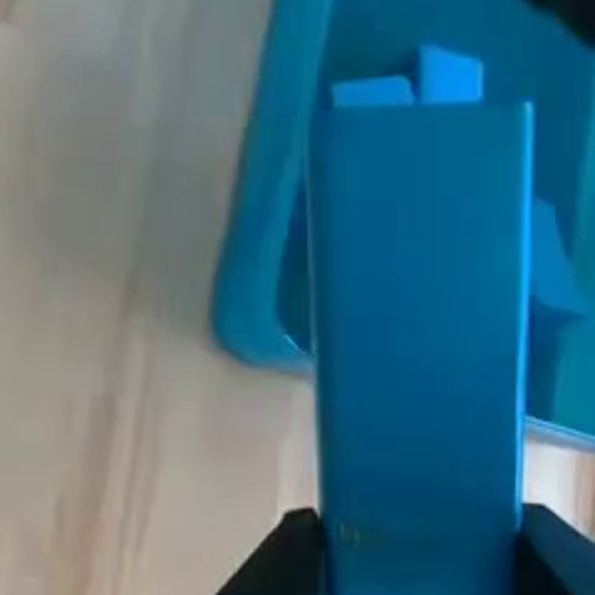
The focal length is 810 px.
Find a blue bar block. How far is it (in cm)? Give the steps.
Location: (420, 189)
Edge pixels: (318, 414), (521, 414)
Apparent size = 521 - 318 = 203 px
Real size ≈ 2.3 cm
Depth = focal length · real size / apparent size = 810 · 2.3 / 203 = 9.2 cm
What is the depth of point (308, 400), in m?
0.304
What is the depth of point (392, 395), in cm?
9.0
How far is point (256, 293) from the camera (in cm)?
24.0
